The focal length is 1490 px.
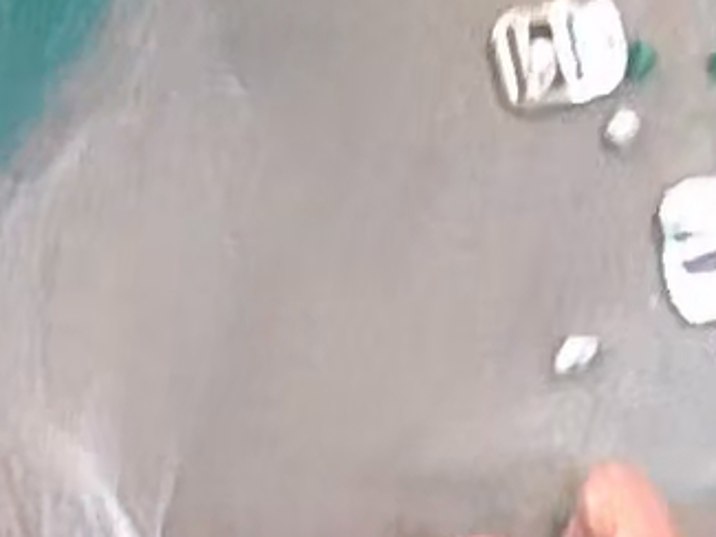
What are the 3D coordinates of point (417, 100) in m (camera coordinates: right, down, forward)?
(0.018, -0.051, 0.449)

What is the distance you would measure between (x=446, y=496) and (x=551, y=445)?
36 mm

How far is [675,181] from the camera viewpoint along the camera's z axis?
447mm

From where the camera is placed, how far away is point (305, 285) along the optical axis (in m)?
0.445

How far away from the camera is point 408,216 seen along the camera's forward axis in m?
0.450

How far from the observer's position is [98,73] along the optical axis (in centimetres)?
41.1

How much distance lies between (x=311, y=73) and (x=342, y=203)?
0.040m

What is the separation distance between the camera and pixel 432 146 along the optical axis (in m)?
0.449

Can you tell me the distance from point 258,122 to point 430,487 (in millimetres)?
121

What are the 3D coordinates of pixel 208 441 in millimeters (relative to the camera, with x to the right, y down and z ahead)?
(-43, 50, 436)

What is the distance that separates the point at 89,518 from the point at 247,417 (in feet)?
0.212

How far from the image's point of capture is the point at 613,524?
0.401 m

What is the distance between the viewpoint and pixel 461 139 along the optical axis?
0.450m

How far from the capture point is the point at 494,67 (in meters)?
0.450

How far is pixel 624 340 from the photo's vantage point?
443 millimetres

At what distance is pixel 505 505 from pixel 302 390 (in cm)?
7.0

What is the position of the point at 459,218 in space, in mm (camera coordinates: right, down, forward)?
(31, -15, 451)
